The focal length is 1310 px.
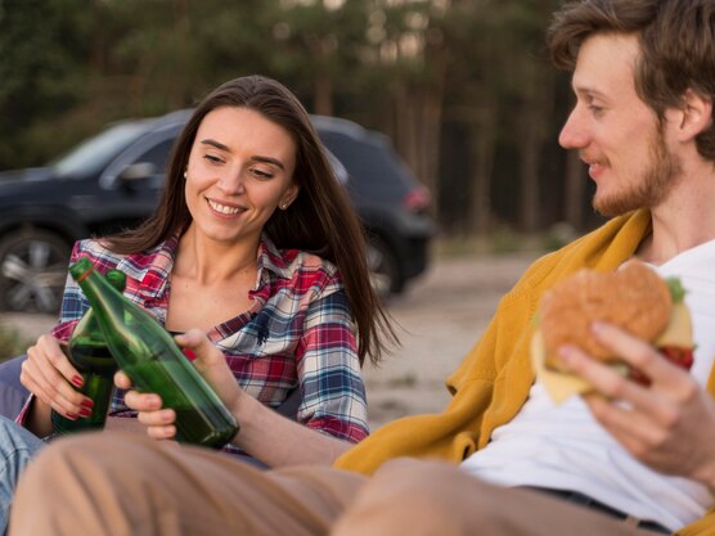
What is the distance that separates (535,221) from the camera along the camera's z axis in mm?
27785

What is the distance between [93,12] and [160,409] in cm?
2067

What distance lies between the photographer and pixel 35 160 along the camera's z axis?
20.9 meters

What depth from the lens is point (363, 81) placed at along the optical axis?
22988 millimetres

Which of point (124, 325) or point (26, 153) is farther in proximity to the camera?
point (26, 153)

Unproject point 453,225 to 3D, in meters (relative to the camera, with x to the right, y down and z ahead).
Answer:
(1.89, -0.84, 25.93)

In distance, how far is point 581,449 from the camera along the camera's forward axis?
7.48ft

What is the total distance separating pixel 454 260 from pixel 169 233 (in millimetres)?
15186

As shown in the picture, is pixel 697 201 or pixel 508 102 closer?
pixel 697 201

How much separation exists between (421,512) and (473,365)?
1.16m

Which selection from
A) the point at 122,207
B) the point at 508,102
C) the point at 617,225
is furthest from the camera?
the point at 508,102

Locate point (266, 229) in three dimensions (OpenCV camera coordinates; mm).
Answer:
(-235, -100, 3386)

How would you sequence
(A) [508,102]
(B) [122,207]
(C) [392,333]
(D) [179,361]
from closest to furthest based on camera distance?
(D) [179,361]
(C) [392,333]
(B) [122,207]
(A) [508,102]

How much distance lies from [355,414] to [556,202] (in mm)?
26196

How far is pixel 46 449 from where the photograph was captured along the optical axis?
186 centimetres

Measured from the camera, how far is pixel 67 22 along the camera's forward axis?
69.5 ft

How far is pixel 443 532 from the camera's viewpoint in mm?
1613

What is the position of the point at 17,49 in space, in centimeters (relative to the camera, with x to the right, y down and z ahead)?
(-457, -294, 1755)

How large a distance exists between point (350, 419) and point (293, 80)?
809 inches

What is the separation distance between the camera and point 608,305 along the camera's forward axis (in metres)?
1.81

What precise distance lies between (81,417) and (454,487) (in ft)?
4.03

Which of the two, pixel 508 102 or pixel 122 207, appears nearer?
pixel 122 207

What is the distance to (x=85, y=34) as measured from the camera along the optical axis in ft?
72.5
